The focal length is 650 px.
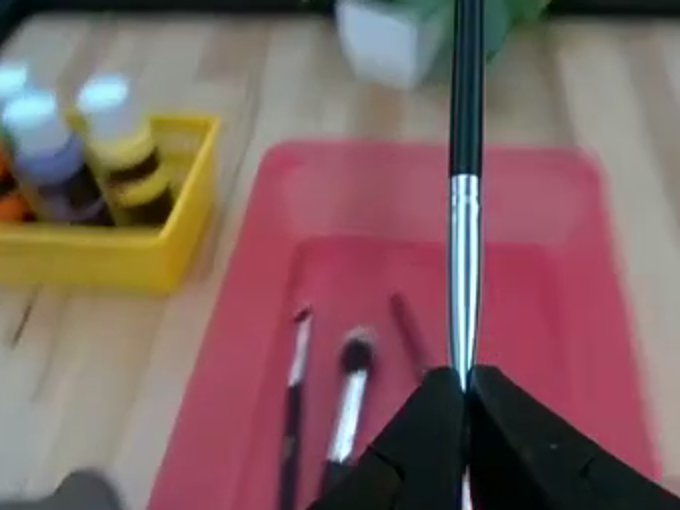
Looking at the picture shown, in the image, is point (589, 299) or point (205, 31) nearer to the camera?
point (589, 299)

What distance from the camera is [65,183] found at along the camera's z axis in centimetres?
38.1

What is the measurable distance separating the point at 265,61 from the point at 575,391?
397 mm

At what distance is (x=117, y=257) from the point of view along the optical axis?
1.254 ft

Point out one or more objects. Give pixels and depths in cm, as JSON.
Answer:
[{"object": "thin dark-handled paintbrush", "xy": [465, 103], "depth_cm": 11.5}]

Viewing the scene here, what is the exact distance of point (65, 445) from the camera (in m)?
0.336

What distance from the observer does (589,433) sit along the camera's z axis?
1.005 feet

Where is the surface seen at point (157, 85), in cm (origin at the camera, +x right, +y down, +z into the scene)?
(-15.0, -14.1, 56.3)

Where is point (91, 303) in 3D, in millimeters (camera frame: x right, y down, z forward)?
(-147, 29, 401)

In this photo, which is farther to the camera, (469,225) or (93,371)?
(93,371)

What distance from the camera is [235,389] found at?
31.4 centimetres

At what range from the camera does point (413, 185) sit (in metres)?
0.386

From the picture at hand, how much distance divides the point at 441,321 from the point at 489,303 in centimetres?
3.1

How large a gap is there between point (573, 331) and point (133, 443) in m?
0.239

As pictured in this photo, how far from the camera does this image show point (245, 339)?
32.8cm

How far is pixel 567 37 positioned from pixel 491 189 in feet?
0.914

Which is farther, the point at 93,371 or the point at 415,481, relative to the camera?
the point at 93,371

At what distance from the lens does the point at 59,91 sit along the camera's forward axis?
0.568m
